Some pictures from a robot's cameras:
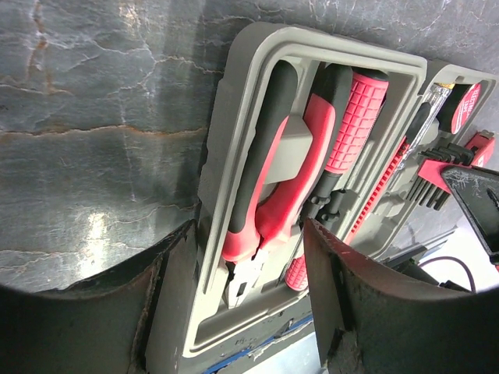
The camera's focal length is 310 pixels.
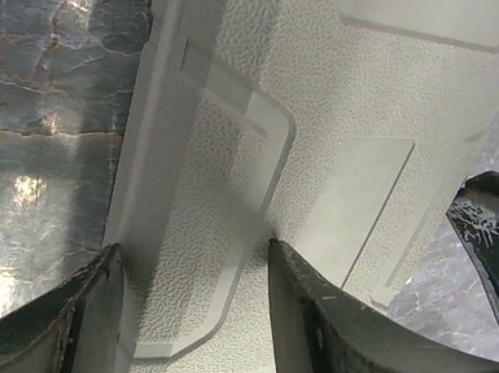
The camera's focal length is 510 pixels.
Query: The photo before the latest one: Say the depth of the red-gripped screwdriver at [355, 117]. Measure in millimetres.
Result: 151
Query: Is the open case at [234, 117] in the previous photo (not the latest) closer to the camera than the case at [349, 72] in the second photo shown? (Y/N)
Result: Y
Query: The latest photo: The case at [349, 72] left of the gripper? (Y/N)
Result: N
